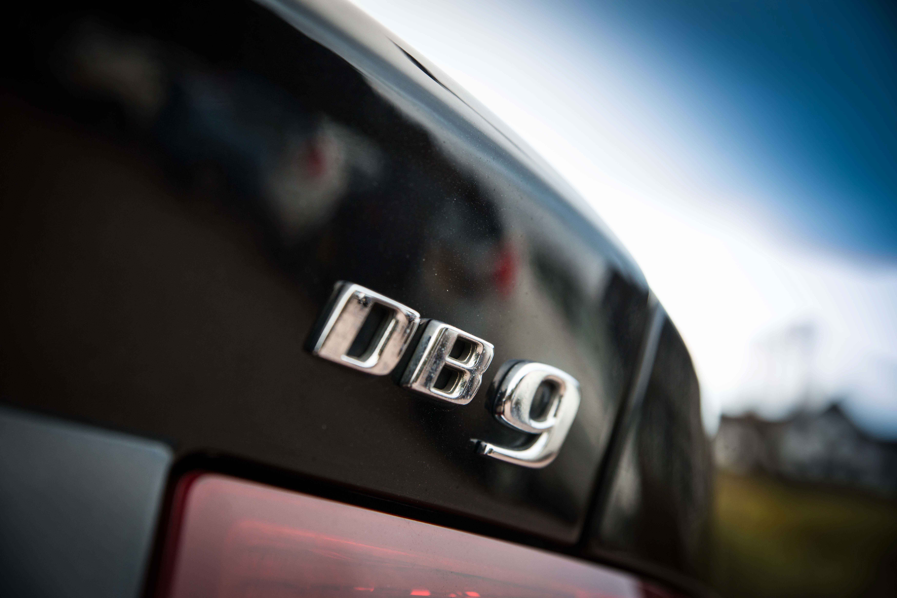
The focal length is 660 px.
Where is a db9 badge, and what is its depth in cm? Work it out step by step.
Position in the image: (447, 368)
Opposite edges: (323, 311), (568, 427)
Span in the image = sqrt((568 - 323)^2 + (427 - 311)^2) = 271 px
Actual span: about 7.8 cm
Depth = focal length * actual span / span in the image = 660 * 7.8 / 271 = 19.0 cm
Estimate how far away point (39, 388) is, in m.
0.149
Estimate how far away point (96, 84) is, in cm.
14.2
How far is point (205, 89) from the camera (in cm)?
15.3
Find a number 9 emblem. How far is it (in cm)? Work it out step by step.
Position in the image: (533, 411)
Opposite edges: (519, 464), (544, 364)
Span in the image = sqrt((544 - 519)^2 + (464 - 364)^2) = 103 px
Actual span: about 3.4 cm
Depth = focal length * actual span / span in the image = 660 * 3.4 / 103 = 21.8 cm
